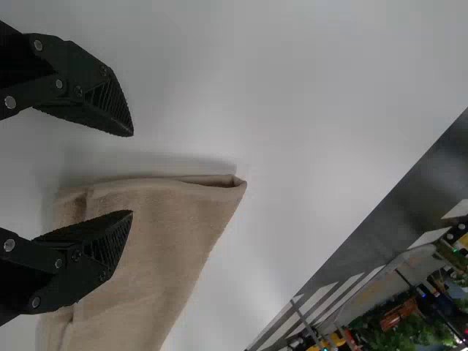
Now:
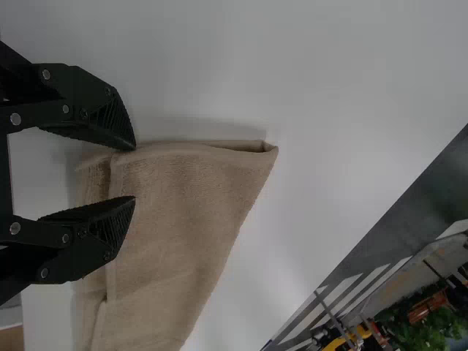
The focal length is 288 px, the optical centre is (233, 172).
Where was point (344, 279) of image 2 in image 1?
[320, 288]
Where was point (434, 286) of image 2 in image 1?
[405, 294]
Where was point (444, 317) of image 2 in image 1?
[414, 324]
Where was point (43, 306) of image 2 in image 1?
[10, 328]
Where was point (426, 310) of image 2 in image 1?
[397, 317]
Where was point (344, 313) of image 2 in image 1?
[319, 321]
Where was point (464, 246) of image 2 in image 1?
[433, 255]
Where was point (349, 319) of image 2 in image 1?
[324, 327]
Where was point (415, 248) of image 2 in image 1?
[388, 258]
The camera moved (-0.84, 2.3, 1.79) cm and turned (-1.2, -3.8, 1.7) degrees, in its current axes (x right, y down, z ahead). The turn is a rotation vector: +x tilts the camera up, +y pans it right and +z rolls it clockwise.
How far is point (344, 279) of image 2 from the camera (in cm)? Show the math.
Match in image 1: (320, 288)
Lens distortion: small
Corrected for the turn = (320, 288) rotated by (1.2, 3.8, -1.7) degrees = (344, 281)
Parallax in y = 281 − 279 = 2 px, too small to triangulate
Estimated depth ≈ 448.2 cm
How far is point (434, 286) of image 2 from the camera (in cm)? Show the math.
Match in image 1: (405, 294)
Lens distortion: small
Corrected for the turn = (405, 294) rotated by (1.2, 3.8, -1.7) degrees = (434, 286)
Parallax in x = 434 − 434 = 0 px, too small to triangulate
Estimated depth ≈ 1053.7 cm
